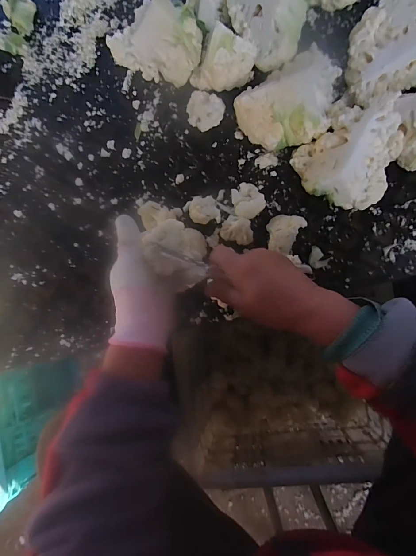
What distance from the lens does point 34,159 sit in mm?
484

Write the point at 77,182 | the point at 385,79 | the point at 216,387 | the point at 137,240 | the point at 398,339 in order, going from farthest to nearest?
1. the point at 216,387
2. the point at 77,182
3. the point at 385,79
4. the point at 137,240
5. the point at 398,339

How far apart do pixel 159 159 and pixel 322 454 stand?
574mm

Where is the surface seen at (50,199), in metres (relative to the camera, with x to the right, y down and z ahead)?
(-0.239, -0.119, 0.470)

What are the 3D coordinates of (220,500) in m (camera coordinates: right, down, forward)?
(0.029, 0.531, 0.741)

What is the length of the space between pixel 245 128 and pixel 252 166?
0.051m

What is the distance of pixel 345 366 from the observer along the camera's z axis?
26.7 cm

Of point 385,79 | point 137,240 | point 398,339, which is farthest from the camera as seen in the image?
point 385,79

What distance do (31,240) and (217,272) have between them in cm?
32.2

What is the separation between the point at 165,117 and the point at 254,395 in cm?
57.9

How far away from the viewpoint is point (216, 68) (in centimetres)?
39.9

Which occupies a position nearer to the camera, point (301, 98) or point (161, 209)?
point (301, 98)

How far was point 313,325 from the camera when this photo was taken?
0.275 m

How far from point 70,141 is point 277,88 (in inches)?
12.35

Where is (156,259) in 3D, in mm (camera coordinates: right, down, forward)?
(-54, -19, 327)

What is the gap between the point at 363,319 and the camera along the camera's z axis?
0.265 metres

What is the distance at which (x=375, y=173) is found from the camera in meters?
0.376

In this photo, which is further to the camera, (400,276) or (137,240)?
(400,276)

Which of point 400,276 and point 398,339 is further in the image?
point 400,276

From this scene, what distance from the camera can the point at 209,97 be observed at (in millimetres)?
419

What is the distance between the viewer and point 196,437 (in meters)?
0.549

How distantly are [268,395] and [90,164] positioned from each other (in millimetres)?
579

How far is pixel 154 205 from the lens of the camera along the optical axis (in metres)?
0.426
